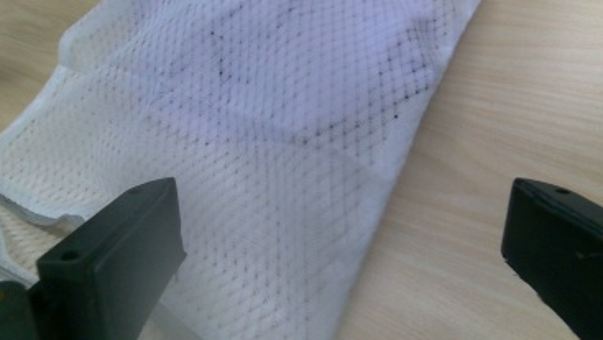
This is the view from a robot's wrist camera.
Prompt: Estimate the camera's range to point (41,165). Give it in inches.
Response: 9.4

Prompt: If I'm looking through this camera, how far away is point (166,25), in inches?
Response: 9.8

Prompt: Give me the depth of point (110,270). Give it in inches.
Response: 2.5

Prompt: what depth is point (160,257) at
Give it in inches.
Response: 3.2

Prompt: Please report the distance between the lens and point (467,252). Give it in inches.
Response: 6.4

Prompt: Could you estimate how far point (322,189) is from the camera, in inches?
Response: 6.6

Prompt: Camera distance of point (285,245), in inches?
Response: 6.6

